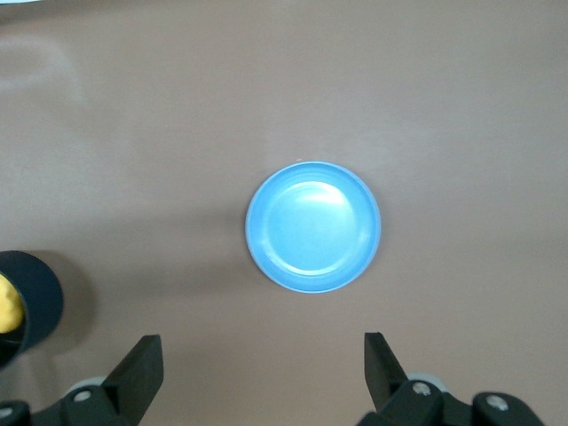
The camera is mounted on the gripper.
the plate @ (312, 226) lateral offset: Right by 55 mm.
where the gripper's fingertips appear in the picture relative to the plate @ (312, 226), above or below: Below.
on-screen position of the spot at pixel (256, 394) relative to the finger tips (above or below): Below.
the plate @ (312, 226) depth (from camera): 531 mm.
